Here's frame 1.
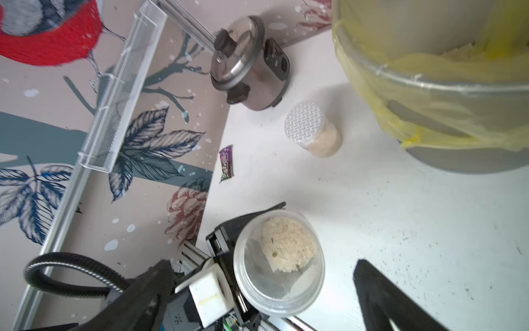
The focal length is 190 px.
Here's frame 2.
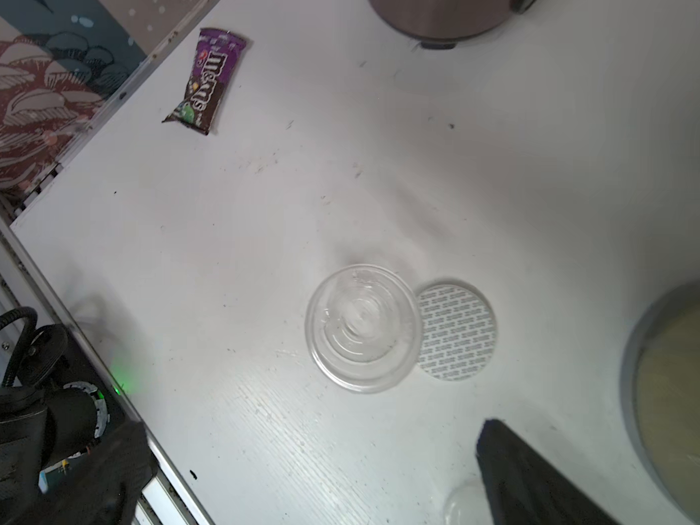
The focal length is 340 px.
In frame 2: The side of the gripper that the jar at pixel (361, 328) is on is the right.
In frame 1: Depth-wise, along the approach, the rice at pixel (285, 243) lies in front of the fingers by 3.2 in.
